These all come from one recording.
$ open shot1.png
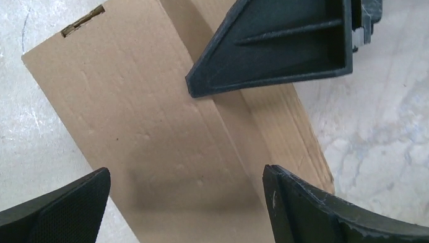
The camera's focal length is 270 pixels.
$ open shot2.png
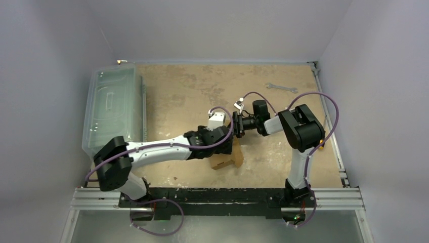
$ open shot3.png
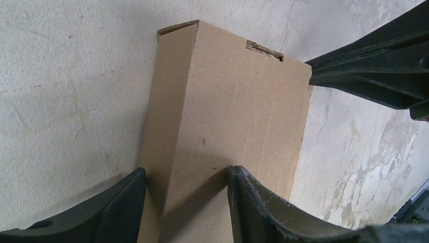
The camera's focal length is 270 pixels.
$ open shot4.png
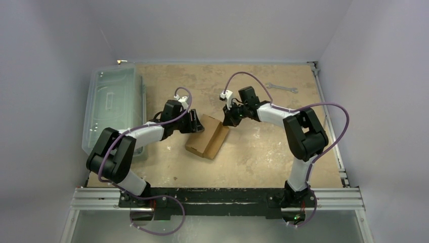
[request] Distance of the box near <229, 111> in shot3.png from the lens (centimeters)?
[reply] 14.0 cm.
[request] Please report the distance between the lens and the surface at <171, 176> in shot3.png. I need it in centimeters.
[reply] 12.6 cm.
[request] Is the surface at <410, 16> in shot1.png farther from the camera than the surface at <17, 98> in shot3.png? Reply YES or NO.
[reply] YES.
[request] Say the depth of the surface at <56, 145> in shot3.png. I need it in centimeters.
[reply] 14.0 cm.
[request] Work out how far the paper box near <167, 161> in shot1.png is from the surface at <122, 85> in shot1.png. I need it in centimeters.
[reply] 5.1 cm.
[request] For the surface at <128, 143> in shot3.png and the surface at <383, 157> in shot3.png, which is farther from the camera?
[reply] The surface at <383, 157> in shot3.png.
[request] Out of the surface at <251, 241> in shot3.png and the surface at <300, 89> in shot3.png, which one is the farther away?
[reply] The surface at <300, 89> in shot3.png.
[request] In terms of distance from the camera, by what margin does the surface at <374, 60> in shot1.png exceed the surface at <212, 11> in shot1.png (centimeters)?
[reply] 4.1 cm.
